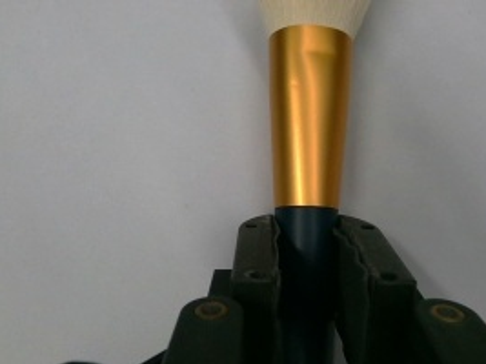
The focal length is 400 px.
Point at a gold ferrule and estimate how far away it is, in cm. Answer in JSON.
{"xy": [310, 48], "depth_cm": 8.6}
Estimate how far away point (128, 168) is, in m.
0.12
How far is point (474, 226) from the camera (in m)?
0.11
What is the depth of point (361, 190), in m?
0.11
